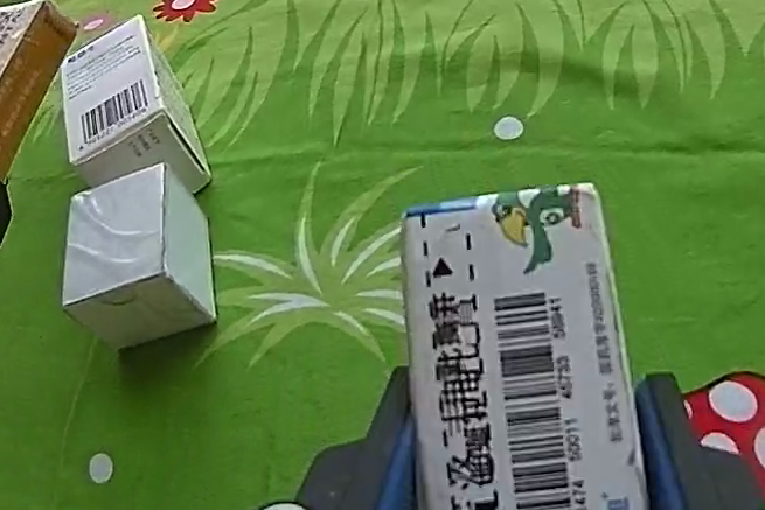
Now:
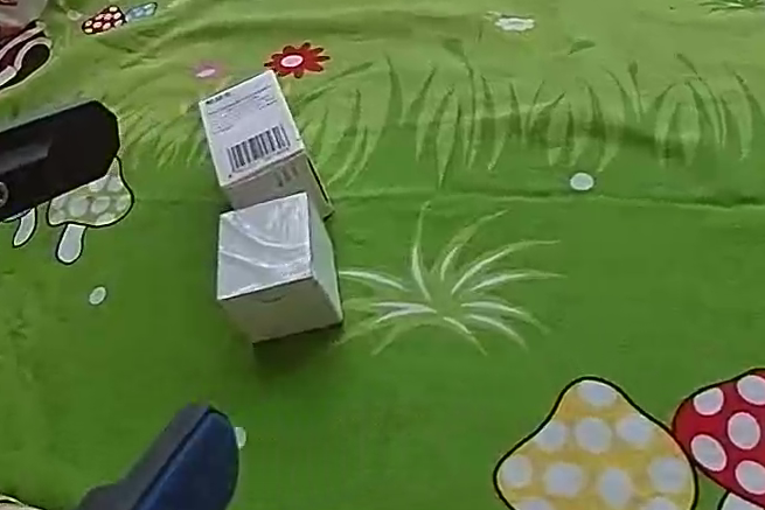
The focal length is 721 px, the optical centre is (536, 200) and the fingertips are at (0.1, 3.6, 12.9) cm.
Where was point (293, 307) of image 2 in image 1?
[150, 309]
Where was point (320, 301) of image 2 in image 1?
[180, 300]
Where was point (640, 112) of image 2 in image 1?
[583, 39]
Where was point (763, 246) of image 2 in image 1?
[742, 209]
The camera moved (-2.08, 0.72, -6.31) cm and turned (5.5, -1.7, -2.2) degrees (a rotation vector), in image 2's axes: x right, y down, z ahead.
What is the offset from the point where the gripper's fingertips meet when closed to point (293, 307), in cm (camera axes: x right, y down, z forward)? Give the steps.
Match in image 1: (150, 309)
Lens distortion: too large to triangulate
Depth ≈ 25.5 cm
Right of the camera ≈ -9.0 cm
Down from the camera ≈ 4.0 cm
Offset = (right, down, depth) − fingertips = (-9.0, 4.0, 25.5) − (0.1, 3.6, 12.9) = (-9.1, 0.4, 12.6) cm
Between the fingers? no
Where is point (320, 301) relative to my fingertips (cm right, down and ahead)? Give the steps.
Match in image 1: (180, 300)
Lens distortion: too large to triangulate
Depth ≈ 25.7 cm
Right of the camera ≈ -8.0 cm
Down from the camera ≈ 3.7 cm
Offset = (right, down, depth) − fingertips = (-8.0, 3.7, 25.7) − (0.1, 3.6, 12.9) = (-8.1, 0.1, 12.8) cm
Between the fingers? no
